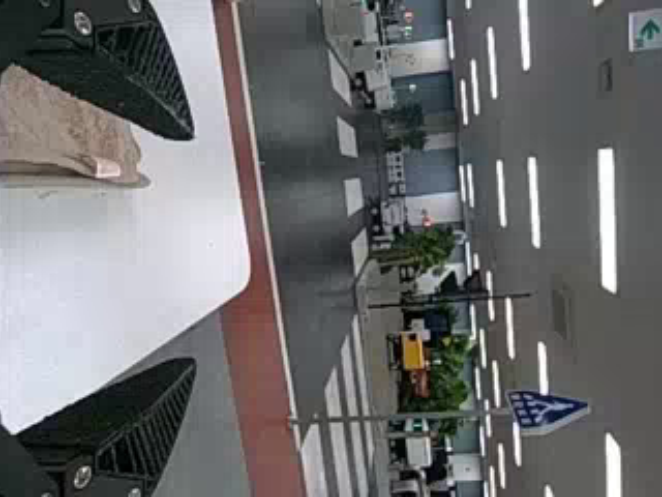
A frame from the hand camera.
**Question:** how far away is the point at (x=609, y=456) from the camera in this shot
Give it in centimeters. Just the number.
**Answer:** 407.8

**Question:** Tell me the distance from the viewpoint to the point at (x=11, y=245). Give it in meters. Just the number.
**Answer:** 0.282

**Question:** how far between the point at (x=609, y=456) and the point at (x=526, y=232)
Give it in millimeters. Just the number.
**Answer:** 3524

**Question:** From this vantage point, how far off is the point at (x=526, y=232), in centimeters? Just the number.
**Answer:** 676.3

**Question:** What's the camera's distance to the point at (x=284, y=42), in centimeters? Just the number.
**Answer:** 422.2

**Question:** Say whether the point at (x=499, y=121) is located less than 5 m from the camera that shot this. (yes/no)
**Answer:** no

